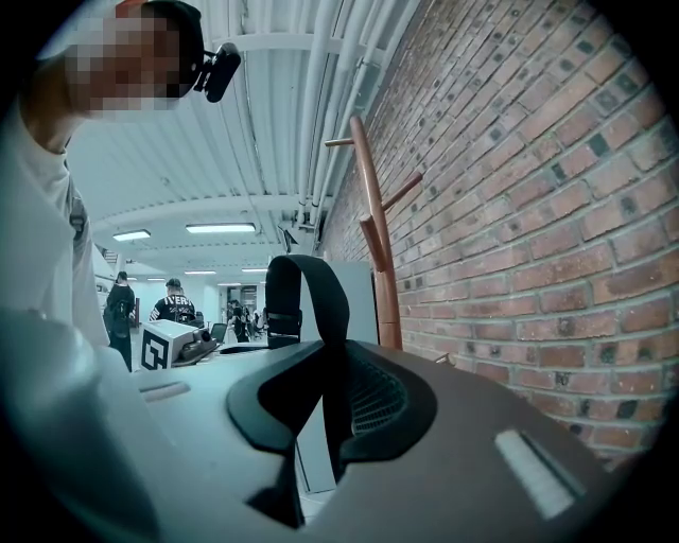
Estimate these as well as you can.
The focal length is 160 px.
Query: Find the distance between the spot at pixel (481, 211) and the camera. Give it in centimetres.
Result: 33.1
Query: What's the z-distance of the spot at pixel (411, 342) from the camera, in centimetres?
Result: 64.2
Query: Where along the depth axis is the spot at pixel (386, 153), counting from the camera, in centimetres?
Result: 74.5
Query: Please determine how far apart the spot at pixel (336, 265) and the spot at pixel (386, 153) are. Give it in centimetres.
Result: 68.1
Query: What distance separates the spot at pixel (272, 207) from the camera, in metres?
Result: 2.303
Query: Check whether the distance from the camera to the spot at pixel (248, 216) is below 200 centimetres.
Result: No.
